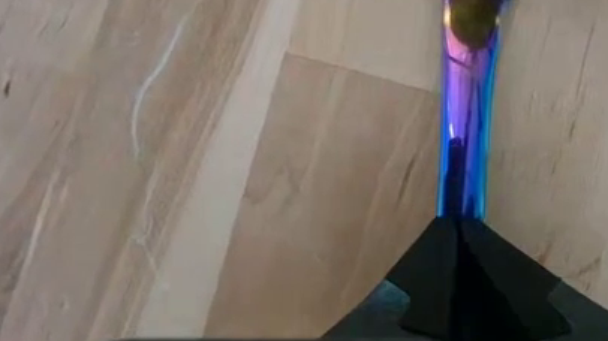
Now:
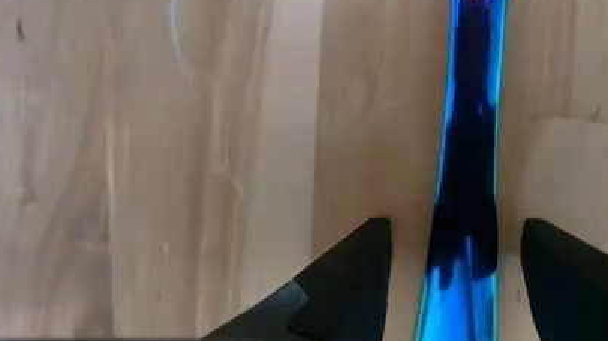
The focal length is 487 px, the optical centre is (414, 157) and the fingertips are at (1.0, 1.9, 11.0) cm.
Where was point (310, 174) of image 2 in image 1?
[221, 258]
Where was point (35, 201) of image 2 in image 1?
out of view
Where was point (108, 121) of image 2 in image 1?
[52, 179]
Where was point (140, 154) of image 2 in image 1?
[69, 214]
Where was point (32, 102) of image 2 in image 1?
out of view
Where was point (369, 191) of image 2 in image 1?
[270, 284]
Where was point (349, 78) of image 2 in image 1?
[275, 178]
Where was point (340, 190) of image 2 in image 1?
[245, 278]
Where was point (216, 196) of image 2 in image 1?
[128, 264]
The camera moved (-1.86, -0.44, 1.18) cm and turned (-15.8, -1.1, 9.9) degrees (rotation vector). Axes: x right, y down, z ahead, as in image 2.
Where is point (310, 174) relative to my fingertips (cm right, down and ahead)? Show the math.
Match in image 1: (221, 258)
Lens distortion: small
Without the rotation = (221, 258) rotated by (15.8, 1.1, -9.9) degrees = (245, 152)
Parallax in x = 245 - 310 = -65 px
Pixels from centre = 245 - 414 = -169 px
Depth = (focal length * move right - pixels from centre * move ahead) / parallax = (487 * (-1.86) - (-169) * 1.18) / (-65) = (-905.82 - (-199.42)) / (-65) = -706.4 / (-65) = 10.9 cm
Right of the camera = (x - centre x) * depth / focal length = (310 - 414) * 10.9 / 487 = -2.3 cm
Down from the camera = (y - centre y) * depth / focal length = (174 - 157) * 10.9 / 487 = 0.4 cm
From the fingertips = (right, down, depth) - fingertips = (-2.3, 0.4, 10.9) - (1.0, 1.9, 11.0) = (-3.3, -1.5, -0.1) cm
Between the fingers? maybe
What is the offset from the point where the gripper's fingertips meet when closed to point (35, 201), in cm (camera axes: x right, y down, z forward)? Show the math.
Match in image 1: out of view, so can't triangulate
Estimated depth ≈ 10.3 cm
Right of the camera = (x - centre x) * depth / focal length = (35 - 414) * 10.3 / 487 = -8.0 cm
Down from the camera = (y - centre y) * depth / focal length = (201 - 157) * 10.3 / 487 = 0.9 cm
From the fingertips = (right, down, depth) - fingertips = (-8.0, 0.9, 10.3) - (1.0, 1.9, 11.0) = (-9.0, -1.0, -0.7) cm
Between the fingers? no
